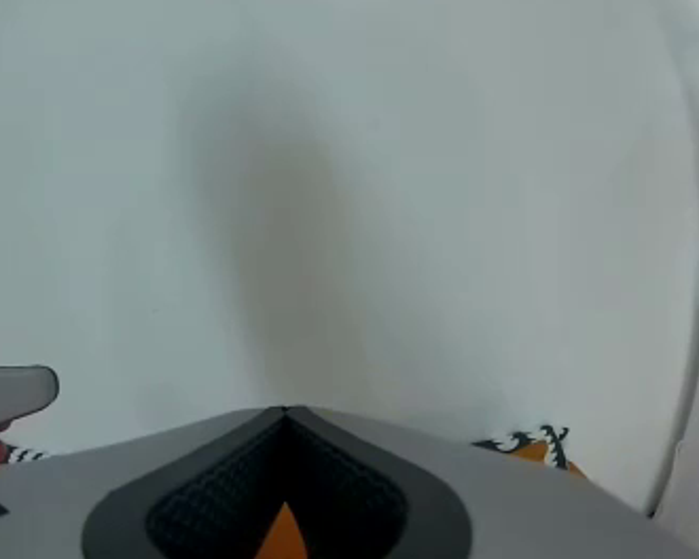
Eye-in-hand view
The point at 128,1 appears at a camera distance of 36.8 cm.
The z-distance from the camera to the point at 142,278 is 47.2 cm.
The distance separating the point at 246,70 and the point at 517,272 is roughly 52.0 cm.
Between the point at 517,272 and the point at 246,70, the one closer to the camera is the point at 246,70.
The segment joining the point at 5,267 and the point at 128,1 has a length of 62.2 cm.
Measured from the camera, the point at 92,329 is 48.8 cm away.
By my estimate, the point at 206,221 is 45.6 cm from the camera.
The depth of the point at 5,267 is 45.9 cm.
